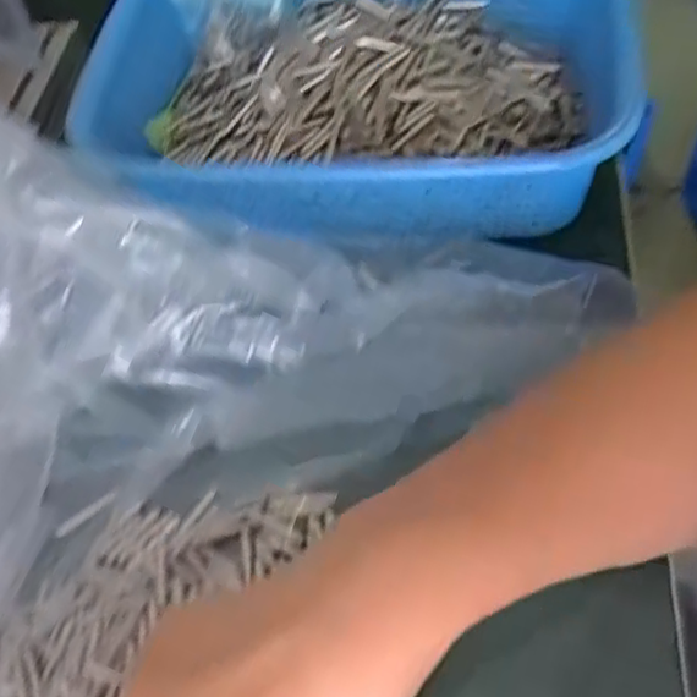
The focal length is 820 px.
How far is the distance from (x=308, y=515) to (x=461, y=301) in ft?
0.401

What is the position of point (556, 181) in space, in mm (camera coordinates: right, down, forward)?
(94, -76, 371)

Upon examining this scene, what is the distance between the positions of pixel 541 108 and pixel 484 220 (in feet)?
0.334

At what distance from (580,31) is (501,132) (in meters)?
0.106

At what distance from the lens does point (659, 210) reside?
1.404 m

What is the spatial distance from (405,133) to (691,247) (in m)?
1.171

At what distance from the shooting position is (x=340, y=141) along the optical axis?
444 mm

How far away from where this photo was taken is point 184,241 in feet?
1.005

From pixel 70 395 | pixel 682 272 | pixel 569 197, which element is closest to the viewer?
pixel 70 395

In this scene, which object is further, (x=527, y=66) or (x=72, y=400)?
(x=527, y=66)

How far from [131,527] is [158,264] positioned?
12.6 cm

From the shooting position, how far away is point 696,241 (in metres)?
1.425

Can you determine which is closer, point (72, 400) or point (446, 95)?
point (72, 400)

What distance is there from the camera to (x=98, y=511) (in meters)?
0.358

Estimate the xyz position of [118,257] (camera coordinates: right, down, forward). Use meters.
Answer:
(-0.084, -0.033, 0.299)

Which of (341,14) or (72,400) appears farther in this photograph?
(341,14)

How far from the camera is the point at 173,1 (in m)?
0.489

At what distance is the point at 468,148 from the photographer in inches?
17.14

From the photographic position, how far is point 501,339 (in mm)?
386

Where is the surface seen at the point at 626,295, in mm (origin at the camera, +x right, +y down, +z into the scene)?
(124, -24, 366)

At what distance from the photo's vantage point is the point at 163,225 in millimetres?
303

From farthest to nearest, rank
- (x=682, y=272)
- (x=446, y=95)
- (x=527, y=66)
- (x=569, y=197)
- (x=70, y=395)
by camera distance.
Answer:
(x=682, y=272) → (x=527, y=66) → (x=446, y=95) → (x=569, y=197) → (x=70, y=395)

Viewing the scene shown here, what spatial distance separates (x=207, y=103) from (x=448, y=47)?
146 mm
